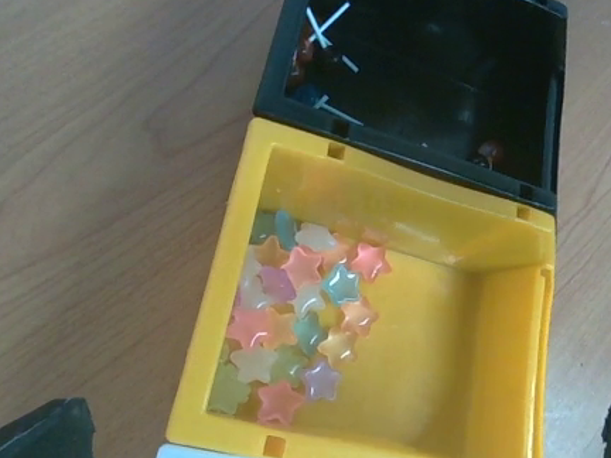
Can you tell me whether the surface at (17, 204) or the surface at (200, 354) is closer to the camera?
The surface at (200, 354).
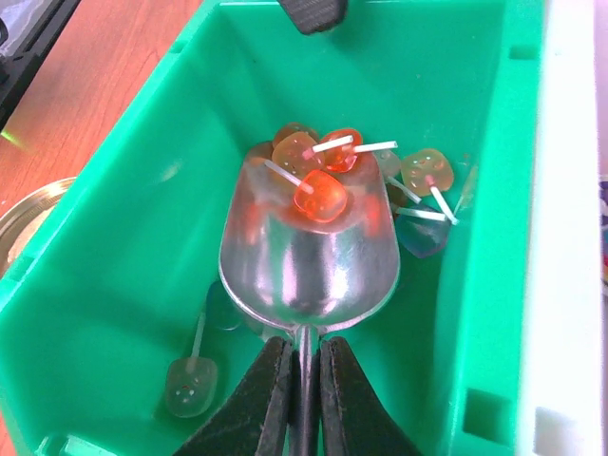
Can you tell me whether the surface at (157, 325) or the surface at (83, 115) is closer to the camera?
The surface at (157, 325).
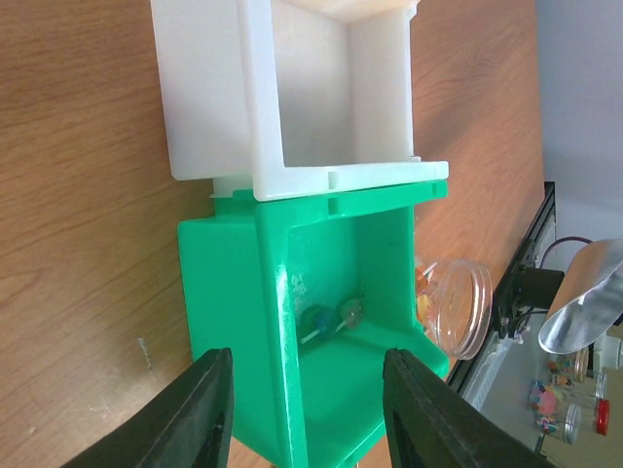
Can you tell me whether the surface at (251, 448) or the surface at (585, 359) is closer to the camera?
The surface at (251, 448).
